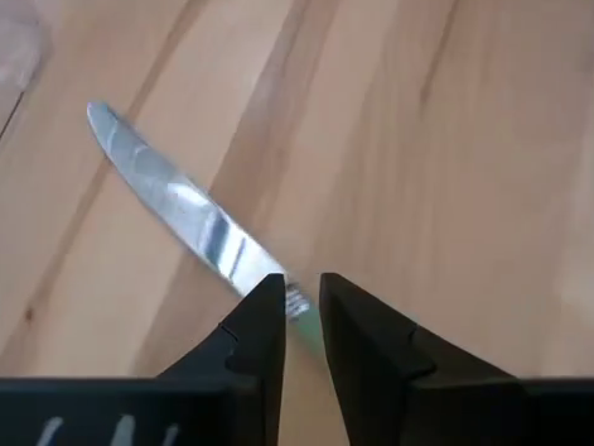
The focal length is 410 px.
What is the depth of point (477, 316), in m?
0.14
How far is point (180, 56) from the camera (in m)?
0.17
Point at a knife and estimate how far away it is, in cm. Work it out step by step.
Position in the image: (201, 224)
Opposite edges: (189, 247), (224, 210)
Apparent size = sqrt((224 - 189)^2 + (247 - 210)^2) = 51 px
True size ≈ 1.8 cm
Depth = focal length * true size / apparent size = 410 * 1.8 / 51 = 14.5 cm
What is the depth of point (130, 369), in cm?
13.4
